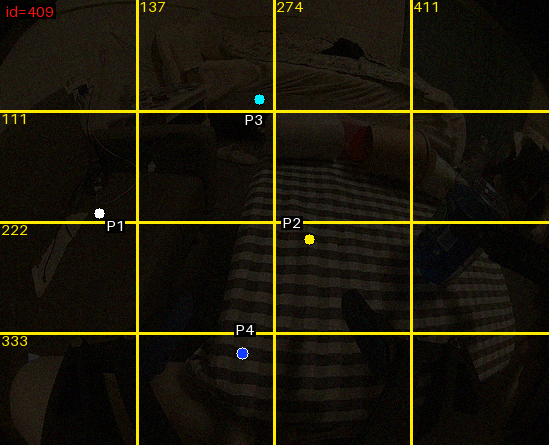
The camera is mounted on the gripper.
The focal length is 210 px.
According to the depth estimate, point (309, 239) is 19.9 centimetres from the camera.
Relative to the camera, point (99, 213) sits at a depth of 50.7 centimetres.
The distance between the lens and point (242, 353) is 13.4 centimetres.
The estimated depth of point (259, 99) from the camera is 105.6 centimetres.
